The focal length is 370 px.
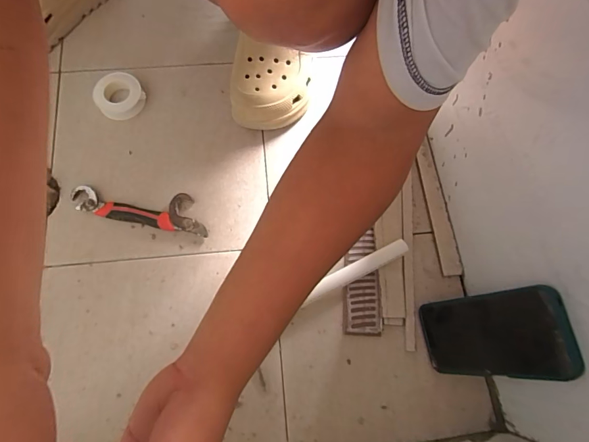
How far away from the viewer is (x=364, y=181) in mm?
299

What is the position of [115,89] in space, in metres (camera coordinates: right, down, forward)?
(-0.265, -0.195, 0.541)

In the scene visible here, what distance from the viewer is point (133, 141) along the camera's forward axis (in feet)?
1.740

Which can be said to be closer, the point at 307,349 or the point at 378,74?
the point at 378,74

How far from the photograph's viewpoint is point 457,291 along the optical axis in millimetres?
492

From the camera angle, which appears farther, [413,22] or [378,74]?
[378,74]

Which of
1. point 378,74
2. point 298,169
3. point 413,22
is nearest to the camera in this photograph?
point 413,22

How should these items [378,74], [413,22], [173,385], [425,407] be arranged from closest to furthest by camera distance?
[413,22], [378,74], [173,385], [425,407]

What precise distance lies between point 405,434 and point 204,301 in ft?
0.956

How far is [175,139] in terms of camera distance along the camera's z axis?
1.763 feet

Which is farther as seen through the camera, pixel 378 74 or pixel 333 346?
pixel 333 346

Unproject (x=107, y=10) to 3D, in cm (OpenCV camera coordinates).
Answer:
(-30.1, -33.8, 58.8)

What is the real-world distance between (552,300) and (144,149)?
1.712 feet

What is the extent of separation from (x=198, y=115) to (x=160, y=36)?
15.4 centimetres

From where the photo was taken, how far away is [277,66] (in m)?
0.514

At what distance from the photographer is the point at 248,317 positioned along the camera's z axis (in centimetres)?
28.0

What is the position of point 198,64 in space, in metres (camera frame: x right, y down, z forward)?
(-0.150, -0.245, 0.574)

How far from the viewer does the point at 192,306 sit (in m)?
0.468

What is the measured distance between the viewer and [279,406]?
43.8cm

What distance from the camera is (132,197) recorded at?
0.502 metres

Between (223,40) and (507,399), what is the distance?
2.057ft

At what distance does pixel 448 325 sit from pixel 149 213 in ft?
1.334

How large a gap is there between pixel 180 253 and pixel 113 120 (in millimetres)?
227
